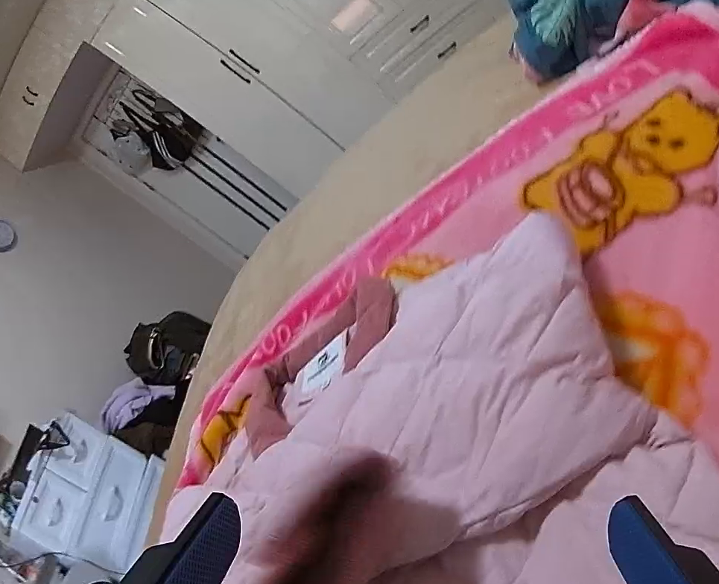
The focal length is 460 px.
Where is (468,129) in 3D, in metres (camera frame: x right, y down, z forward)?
(0.182, -0.294, 0.762)

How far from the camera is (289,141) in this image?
2.490m

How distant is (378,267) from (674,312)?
16.14 inches

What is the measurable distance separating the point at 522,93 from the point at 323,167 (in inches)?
78.58

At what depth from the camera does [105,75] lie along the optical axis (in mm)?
2681

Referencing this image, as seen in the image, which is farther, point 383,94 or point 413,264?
point 383,94

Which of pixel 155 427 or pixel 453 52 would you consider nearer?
pixel 155 427

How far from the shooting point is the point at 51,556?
1110 mm

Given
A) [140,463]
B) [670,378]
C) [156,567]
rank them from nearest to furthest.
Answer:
[156,567]
[670,378]
[140,463]

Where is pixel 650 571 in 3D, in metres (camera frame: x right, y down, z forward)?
(0.061, 0.057, 0.069)

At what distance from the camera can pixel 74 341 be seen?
2.099 m

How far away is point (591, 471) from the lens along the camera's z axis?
0.572ft

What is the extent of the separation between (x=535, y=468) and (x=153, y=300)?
9.588ft

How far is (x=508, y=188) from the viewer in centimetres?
46.1

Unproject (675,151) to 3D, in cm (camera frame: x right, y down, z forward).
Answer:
(24.5, -12.7, 29.4)

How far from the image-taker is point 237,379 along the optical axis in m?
0.712

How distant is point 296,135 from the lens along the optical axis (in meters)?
2.470

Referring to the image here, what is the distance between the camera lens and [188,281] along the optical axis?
311.9 cm

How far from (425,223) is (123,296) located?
8.302 ft

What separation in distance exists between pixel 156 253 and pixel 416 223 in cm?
289.2

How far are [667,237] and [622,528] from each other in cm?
24.3

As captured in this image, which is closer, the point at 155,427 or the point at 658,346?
the point at 658,346

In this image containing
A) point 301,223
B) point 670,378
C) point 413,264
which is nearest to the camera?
point 670,378
